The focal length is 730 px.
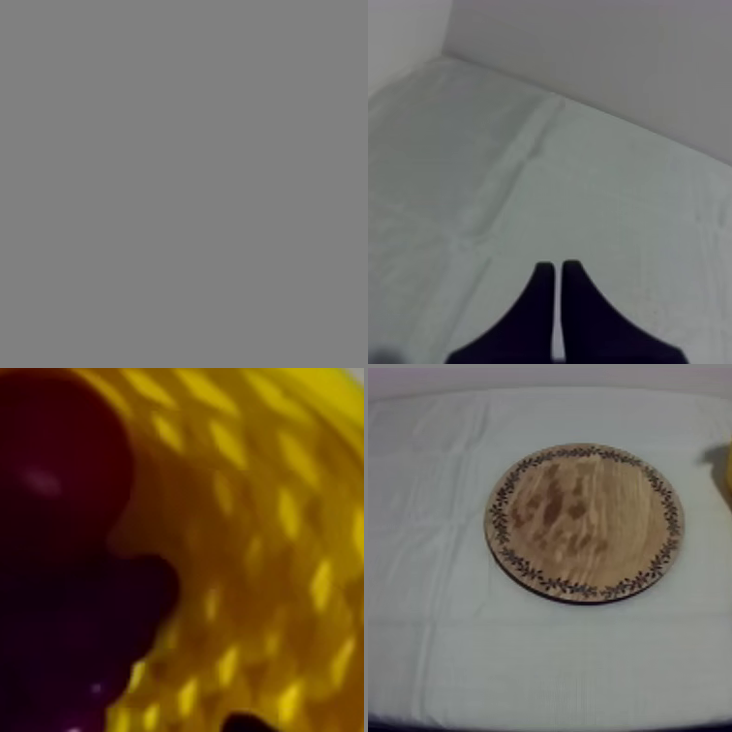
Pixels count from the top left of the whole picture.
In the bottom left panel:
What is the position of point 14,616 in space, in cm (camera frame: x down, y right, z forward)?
(1.5, -3.8, 16.2)

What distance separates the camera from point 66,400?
15.4 centimetres

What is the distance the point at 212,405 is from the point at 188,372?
12mm

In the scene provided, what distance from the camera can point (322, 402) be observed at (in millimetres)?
116

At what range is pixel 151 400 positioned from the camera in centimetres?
17.3

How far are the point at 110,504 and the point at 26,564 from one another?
23 mm

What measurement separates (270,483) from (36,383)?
0.058 m

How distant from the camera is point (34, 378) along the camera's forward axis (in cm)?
15.4

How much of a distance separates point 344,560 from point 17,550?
74 mm

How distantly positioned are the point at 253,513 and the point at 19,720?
0.250ft

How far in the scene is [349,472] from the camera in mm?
142

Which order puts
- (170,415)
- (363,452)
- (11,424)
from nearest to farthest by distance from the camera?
(363,452) < (11,424) < (170,415)

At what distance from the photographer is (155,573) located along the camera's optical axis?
18.7cm

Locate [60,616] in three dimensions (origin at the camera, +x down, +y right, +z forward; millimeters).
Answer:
(15, -28, 167)

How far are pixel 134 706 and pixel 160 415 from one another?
0.286ft

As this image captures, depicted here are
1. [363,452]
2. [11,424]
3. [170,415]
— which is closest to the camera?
[363,452]

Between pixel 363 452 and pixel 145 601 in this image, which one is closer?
pixel 363 452

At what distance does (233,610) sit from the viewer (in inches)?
7.55

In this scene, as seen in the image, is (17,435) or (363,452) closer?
(363,452)

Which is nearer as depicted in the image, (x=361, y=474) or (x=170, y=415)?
(x=361, y=474)

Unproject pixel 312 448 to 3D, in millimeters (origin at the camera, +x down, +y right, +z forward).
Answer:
(-21, 27, 146)

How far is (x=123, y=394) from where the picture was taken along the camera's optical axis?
0.570 ft

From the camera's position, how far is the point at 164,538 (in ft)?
0.653
